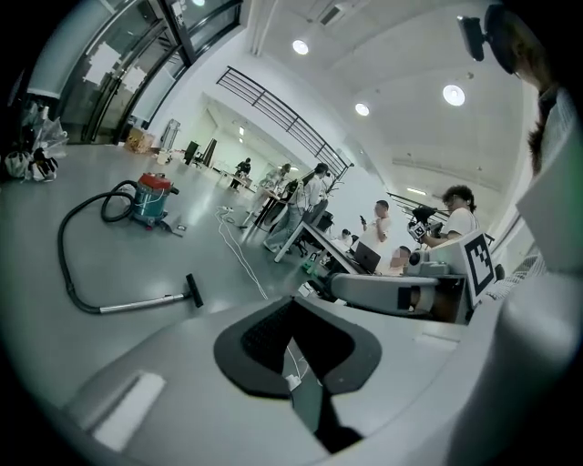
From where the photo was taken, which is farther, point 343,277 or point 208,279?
point 208,279

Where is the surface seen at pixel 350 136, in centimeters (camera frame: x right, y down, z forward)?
(273.3, -437.7, 535.1)

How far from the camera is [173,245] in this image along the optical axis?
1.023m

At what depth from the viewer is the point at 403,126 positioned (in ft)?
11.833

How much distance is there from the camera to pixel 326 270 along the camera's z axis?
3002 mm

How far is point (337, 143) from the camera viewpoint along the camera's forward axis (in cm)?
535.8

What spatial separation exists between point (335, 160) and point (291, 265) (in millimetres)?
5438

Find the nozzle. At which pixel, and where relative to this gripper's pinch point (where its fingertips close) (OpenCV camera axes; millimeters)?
[193,290], offset (-647, 344, 640)

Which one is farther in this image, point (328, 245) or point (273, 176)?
point (273, 176)

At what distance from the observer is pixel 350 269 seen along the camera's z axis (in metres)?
1.067

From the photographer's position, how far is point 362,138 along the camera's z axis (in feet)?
17.859

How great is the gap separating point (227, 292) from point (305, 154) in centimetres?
542.7

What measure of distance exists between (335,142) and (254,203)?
4.761 metres

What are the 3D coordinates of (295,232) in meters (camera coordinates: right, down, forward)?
(0.064, 0.031, 1.961)

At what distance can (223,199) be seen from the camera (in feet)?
10.352

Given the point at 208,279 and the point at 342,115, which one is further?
the point at 342,115

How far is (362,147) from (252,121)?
17.009 feet

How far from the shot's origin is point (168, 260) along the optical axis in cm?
86.7

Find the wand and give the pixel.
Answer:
(138, 305)
